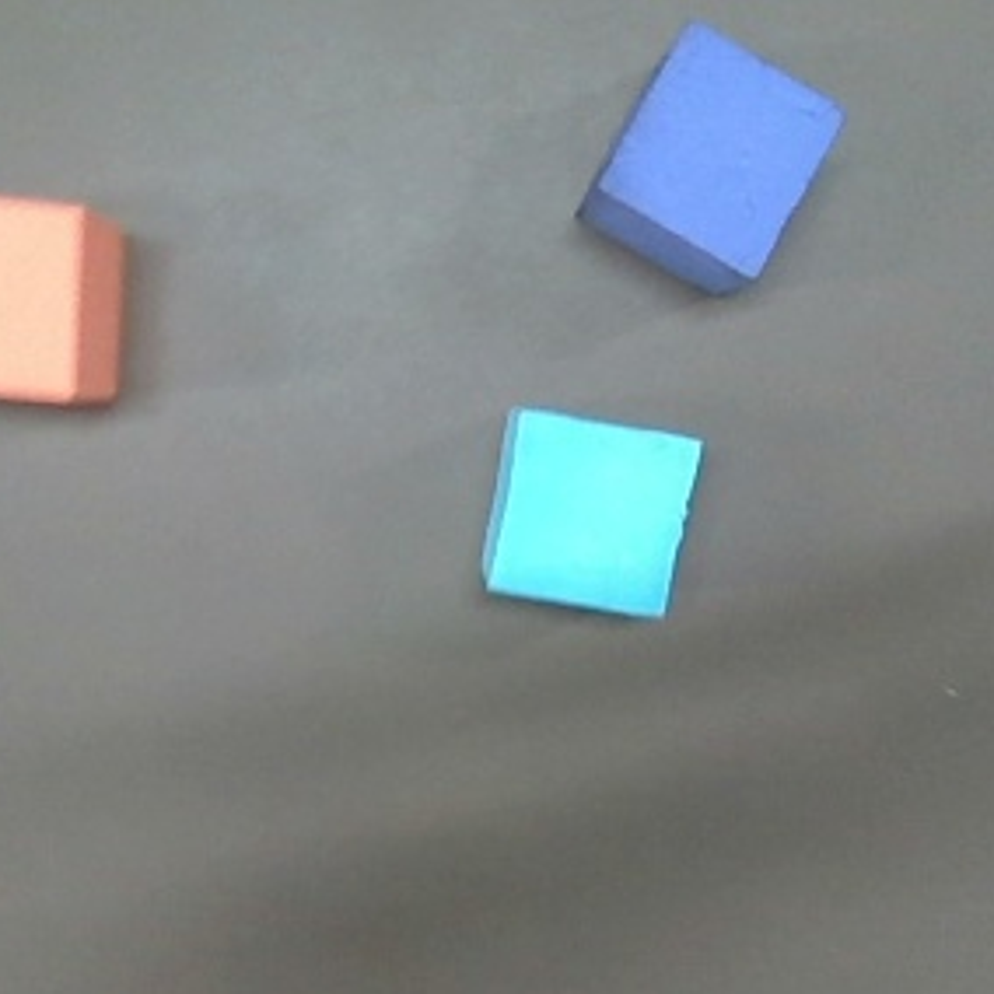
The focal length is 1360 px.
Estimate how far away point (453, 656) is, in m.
0.51
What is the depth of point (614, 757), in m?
0.52
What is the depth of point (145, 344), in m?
0.48
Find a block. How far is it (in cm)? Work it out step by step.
Location: (722, 145)
Endpoints: (630, 117), (795, 209)
Apparent size = sqrt((795 - 630)^2 + (209 - 117)^2) = 189 px
Real size: about 5.9 cm
Distance = focal length * real size / apparent size = 1360 * 5.9 / 189 = 42.5 cm
